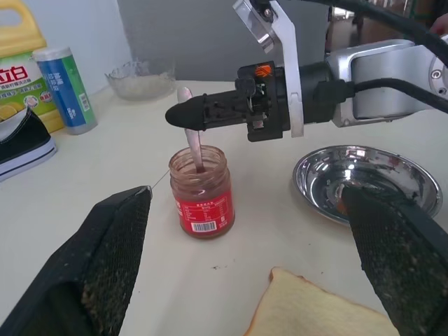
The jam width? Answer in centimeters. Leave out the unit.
5.2
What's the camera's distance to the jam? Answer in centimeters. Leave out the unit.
23.7
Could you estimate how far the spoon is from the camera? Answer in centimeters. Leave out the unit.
23.5
